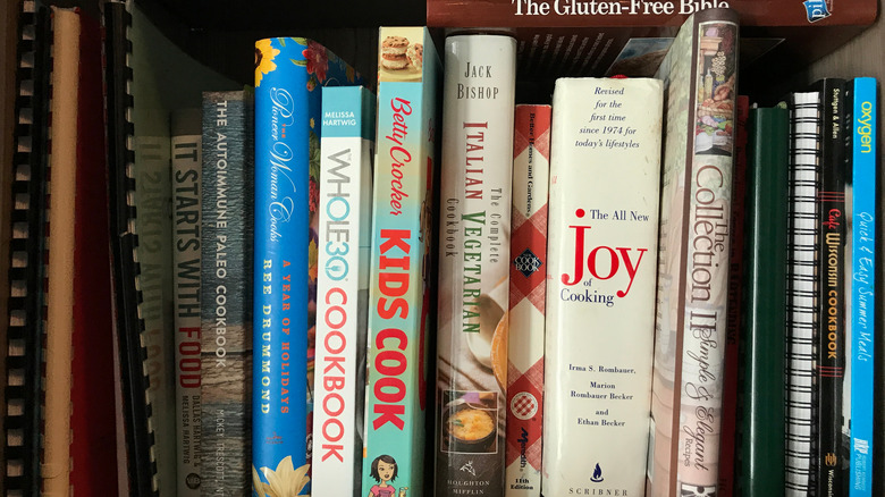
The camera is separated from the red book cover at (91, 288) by 17.4 in.
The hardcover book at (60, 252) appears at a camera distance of 16.4 in.
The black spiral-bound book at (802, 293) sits 16.9 in from the camera.
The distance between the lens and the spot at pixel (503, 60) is 17.2 in.
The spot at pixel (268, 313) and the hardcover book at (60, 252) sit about 4.4 in from each other.
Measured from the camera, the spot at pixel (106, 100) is 16.9 in away.
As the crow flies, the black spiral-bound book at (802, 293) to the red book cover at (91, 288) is 15.3 in.
